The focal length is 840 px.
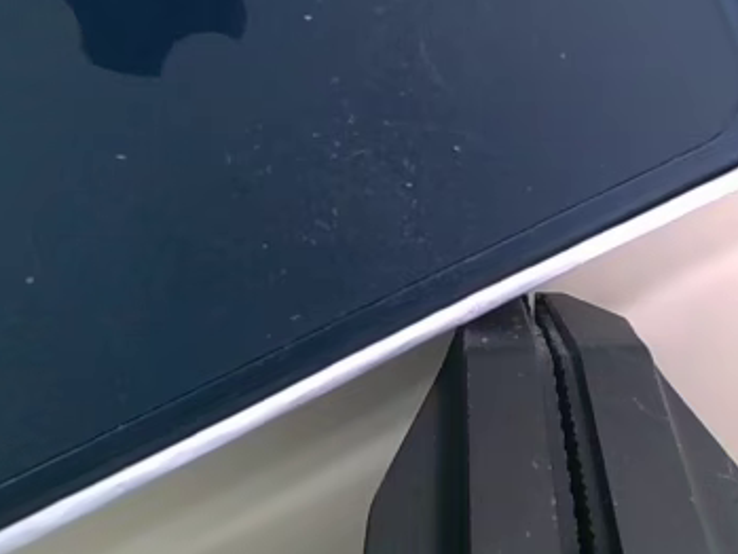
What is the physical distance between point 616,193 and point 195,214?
0.04m

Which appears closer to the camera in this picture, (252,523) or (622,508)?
(622,508)

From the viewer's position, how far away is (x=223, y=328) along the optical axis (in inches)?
3.15

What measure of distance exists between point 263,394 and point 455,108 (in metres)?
0.03

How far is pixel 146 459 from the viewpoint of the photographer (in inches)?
3.11

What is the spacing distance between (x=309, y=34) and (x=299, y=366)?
0.106 ft

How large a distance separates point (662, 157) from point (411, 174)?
26 millimetres

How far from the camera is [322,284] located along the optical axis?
0.08 metres

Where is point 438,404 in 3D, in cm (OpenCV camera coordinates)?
(0.7, 1.2, 7.7)

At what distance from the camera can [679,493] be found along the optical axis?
0.205 feet

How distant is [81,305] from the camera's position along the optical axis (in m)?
0.08

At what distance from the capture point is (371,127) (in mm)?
83

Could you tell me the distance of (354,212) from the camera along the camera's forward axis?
82 millimetres

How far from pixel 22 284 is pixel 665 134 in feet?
0.21

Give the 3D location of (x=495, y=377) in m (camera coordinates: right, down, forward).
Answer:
(0.012, 0.009, 0.075)

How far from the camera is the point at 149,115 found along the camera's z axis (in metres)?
0.08

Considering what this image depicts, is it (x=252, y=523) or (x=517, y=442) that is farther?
(x=252, y=523)

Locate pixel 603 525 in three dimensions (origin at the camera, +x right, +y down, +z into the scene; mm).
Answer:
(18, 19, 61)

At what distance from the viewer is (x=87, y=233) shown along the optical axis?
8.1 cm
